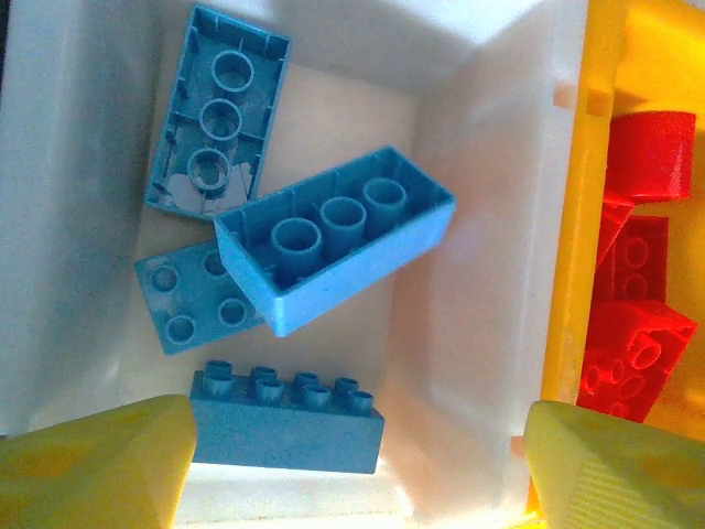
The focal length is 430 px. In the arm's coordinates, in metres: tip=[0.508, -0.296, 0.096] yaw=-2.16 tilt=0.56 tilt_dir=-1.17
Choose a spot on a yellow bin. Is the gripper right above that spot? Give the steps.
Yellow bin: pixel (573, 220)
Where the gripper would land: (296, 352)
Error right in the image ≈ 0.054 m
Error up in the image ≈ 0.045 m
Image right, in the arm's axes = (cos(yaw), sin(yaw)) = (cos(-2.16), sin(-2.16)) = (-0.556, -0.831)
Image up, in the arm's axes = (-sin(yaw), cos(yaw)) = (0.831, -0.556)
Move = error right × image right + error up × image up = 0.054 × (-0.556, -0.831) + 0.045 × (0.831, -0.556) = (0.007, -0.070) m
New position = tip + move = (0.508, -0.296) + (0.007, -0.070) = (0.515, -0.366) m
Distance to move = √(0.007² + (-0.070)²) = 0.070 m
Lined up (within 0.02 m)? 0.070 ≥ 0.02, so no
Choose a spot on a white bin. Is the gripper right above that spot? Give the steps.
White bin: pixel (496, 220)
Where the gripper would land: (296, 352)
Error right in the image ≈ 0.044 m
Error up in the image ≈ 0.046 m
Image right, in the arm's axes = (cos(yaw), sin(yaw)) = (cos(-2.16), sin(-2.16)) = (-0.556, -0.831)
Image up, in the arm's axes = (-sin(yaw), cos(yaw)) = (0.831, -0.556)
Move = error right × image right + error up × image up = 0.044 × (-0.556, -0.831) + 0.046 × (0.831, -0.556) = (0.014, -0.062) m
New position = tip + move = (0.508, -0.296) + (0.014, -0.062) = (0.522, -0.358) m
Distance to move = √(0.014² + (-0.062)²) = 0.064 m
Lined up (within 0.02 m)? 0.064 ≥ 0.02, so no
